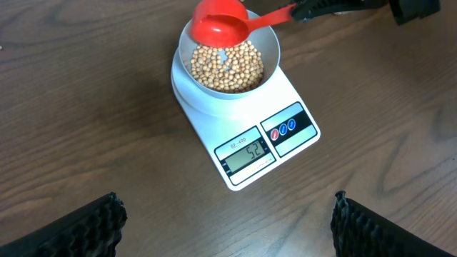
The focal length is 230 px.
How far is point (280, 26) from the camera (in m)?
0.386
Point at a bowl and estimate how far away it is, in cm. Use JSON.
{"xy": [262, 38], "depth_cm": 30.0}
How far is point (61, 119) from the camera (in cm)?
31.1
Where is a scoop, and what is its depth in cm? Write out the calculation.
Position in the image: (223, 25)
Edges: (192, 23), (276, 23)
Size in the image = 276 - 192 = 84 px
Actual size: about 8.8 cm
Depth = focal length * actual size / size in the image = 230 * 8.8 / 84 = 24.1 cm
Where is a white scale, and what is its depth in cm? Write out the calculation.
Position in the image: (255, 128)
Edges: (194, 128), (284, 74)
Size in the image = sqrt((284 - 194)^2 + (128 - 74)^2) = 105 px
Actual size: about 15.0 cm
Depth = focal length * actual size / size in the image = 230 * 15.0 / 105 = 32.9 cm
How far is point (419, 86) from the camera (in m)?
0.382
